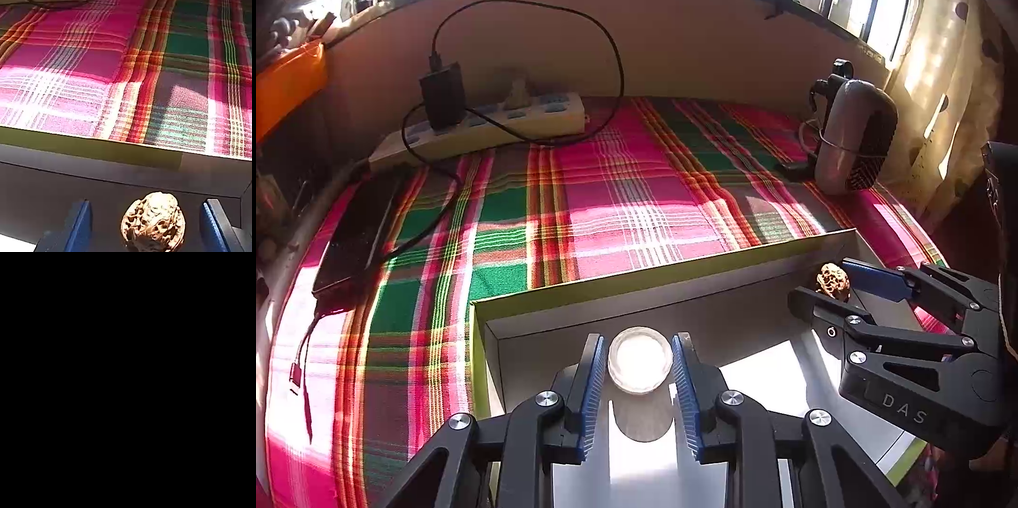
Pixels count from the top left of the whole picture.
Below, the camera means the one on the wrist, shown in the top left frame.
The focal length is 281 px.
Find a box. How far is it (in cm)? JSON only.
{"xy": [72, 144], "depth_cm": 12.7}
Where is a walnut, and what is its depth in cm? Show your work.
Position in the image: (153, 228)
Edges: (123, 241), (183, 216)
Size in the image = √((183 − 123)² + (241 − 216)²) = 65 px
Physical size ≈ 2.6 cm
Depth = focal length × physical size ÷ size in the image = 281 × 2.6 ÷ 65 = 11.2 cm
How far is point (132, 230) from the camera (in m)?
0.106
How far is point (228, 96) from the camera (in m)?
0.192
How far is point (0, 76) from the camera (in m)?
0.203
